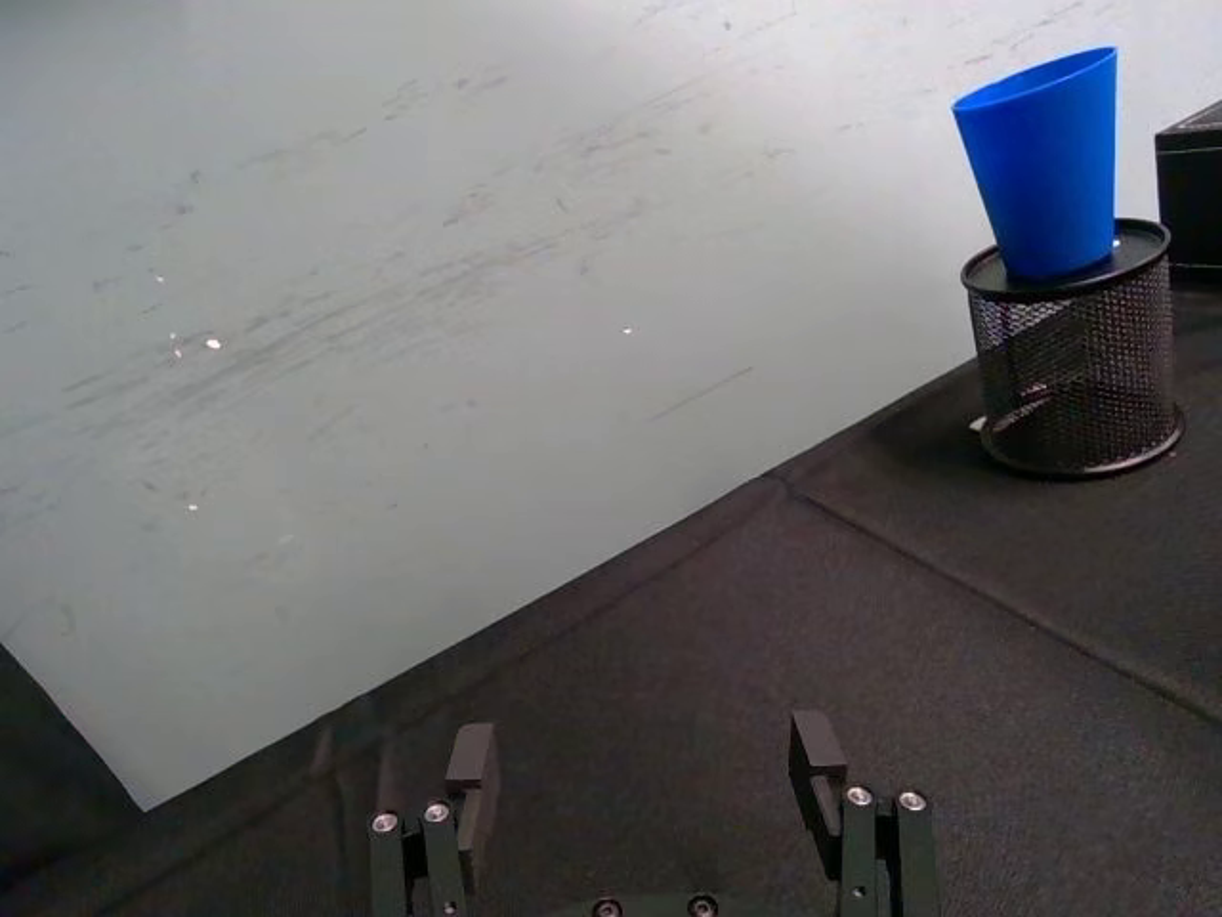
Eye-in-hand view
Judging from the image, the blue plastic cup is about 9.4 centimetres long.
